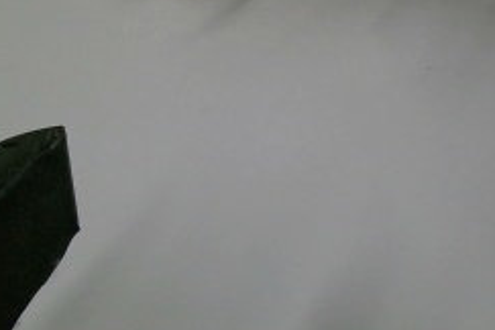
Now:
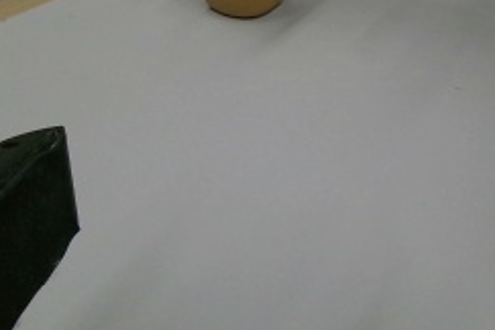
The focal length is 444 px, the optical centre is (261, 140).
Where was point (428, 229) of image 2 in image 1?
[396, 242]
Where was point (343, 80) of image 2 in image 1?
[304, 63]
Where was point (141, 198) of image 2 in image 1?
hidden
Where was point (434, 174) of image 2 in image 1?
[404, 173]
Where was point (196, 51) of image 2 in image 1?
[140, 33]
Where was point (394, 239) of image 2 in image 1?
[356, 256]
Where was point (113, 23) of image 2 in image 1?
[46, 0]
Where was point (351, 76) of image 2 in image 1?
[313, 58]
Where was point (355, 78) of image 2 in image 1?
[318, 60]
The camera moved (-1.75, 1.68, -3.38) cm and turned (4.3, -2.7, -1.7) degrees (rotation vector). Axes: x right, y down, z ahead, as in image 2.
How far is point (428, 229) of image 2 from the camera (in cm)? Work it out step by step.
Match in image 1: (396, 242)
Lens distortion: small
With the camera's turn undone = (396, 242) rotated by (-4.3, 2.7, 1.7) degrees = (419, 284)
Disparity in y = 284 - 229 = 55 px
Pixels from centre = 284 - 140 = 144 px
Depth = (focal length × move down - pixels from centre × move ahead) / disparity = (444 × 1.68 - 144 × (-3.38)) / 55 = (745.92 - (-486.72)) / 55 = 1232.64 / 55 = 22.4 cm
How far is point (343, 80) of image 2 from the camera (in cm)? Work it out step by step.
Match in image 1: (304, 63)
Lens distortion: small
With the camera's turn undone = (304, 63) rotated by (-4.3, 2.7, 1.7) degrees = (326, 98)
Disparity in y = 98 - 80 = 18 px
Pixels from centre = 98 - 140 = -42 px
Depth = (focal length × move down - pixels from centre × move ahead) / disparity = (444 × 1.68 - (-42) × (-3.38)) / 18 = (745.92 - 141.96) / 18 = 603.96 / 18 = 33.6 cm
